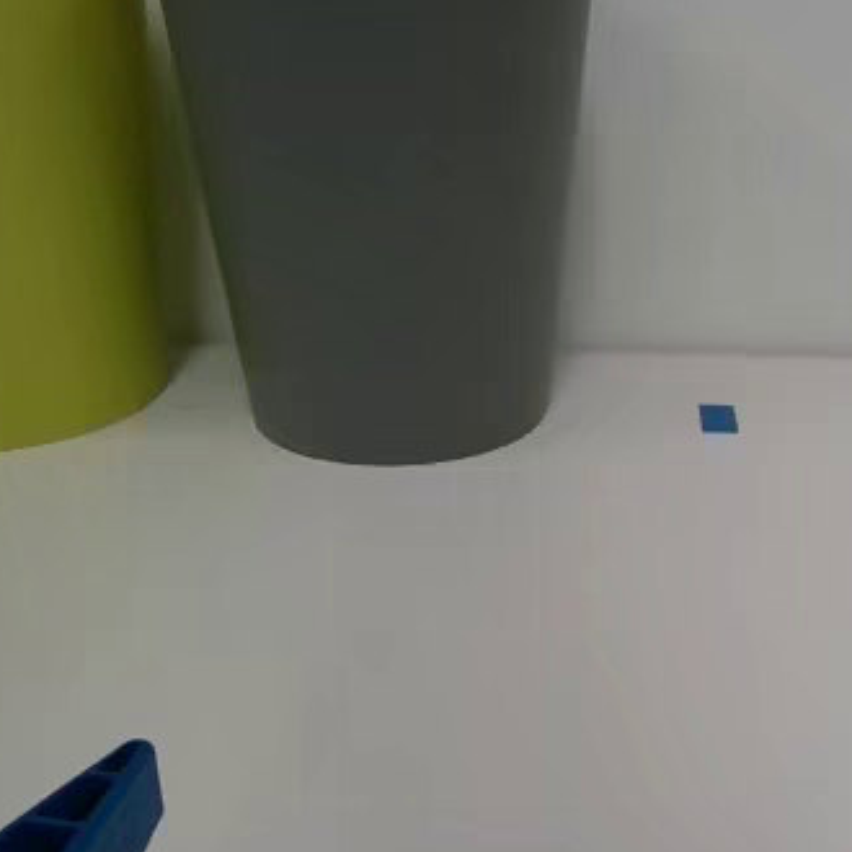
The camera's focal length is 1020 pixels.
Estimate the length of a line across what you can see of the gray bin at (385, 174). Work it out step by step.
True span ≈ 16.2 cm
Edges: (207, 196), (566, 196)
Span in pixels = 566 - 207 = 359 px
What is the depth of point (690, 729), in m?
0.314
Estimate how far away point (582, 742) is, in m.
0.308
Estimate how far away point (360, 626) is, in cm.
36.4
